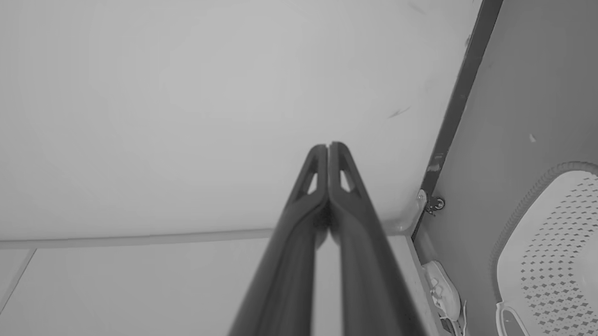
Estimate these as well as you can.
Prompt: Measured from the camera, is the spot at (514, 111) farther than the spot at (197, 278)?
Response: no

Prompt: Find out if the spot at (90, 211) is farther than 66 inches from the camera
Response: no

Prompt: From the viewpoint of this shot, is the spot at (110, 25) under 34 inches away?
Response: yes

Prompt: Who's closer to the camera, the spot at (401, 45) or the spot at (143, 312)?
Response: the spot at (401, 45)

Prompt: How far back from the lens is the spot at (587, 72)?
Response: 17.2 inches

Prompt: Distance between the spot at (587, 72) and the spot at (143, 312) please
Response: 42.0 inches

